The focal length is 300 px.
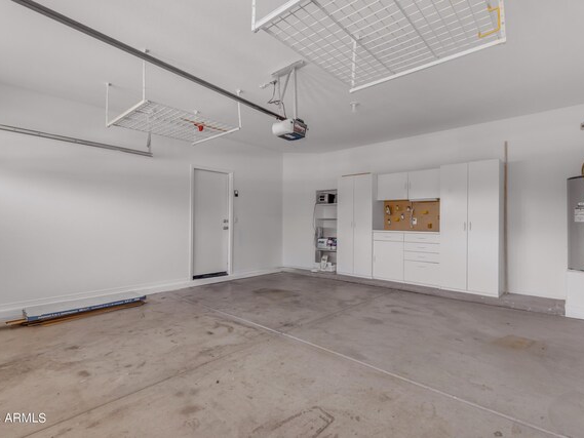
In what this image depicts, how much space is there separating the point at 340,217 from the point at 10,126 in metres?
5.05

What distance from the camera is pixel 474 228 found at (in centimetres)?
441

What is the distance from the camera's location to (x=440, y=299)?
14.7 feet

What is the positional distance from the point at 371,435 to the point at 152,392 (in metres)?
1.49

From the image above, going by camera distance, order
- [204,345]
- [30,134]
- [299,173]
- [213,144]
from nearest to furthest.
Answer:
[204,345], [30,134], [213,144], [299,173]

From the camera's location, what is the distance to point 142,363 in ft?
8.34

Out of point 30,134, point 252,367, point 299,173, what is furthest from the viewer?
point 299,173

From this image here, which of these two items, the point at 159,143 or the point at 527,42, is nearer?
the point at 527,42

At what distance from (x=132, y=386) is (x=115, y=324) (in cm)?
152

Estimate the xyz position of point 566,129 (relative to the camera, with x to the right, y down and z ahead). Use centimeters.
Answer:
(379, -123, 402)

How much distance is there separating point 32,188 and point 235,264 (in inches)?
133

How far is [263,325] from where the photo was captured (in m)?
3.40

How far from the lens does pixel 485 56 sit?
2.83m

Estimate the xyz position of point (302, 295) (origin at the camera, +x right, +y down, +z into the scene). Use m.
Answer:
(0.17, 1.22, 4.73)

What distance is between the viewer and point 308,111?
4323 millimetres

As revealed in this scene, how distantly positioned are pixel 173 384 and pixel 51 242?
2.98 meters

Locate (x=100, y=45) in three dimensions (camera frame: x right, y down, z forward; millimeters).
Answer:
(-1749, -1585, 2787)

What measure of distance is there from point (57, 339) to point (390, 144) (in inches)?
228

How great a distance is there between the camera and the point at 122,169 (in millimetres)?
4588

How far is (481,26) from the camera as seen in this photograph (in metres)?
2.16

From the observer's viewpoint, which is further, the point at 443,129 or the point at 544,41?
the point at 443,129

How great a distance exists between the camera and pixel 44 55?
3.01 m

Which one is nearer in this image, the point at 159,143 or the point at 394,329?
the point at 394,329
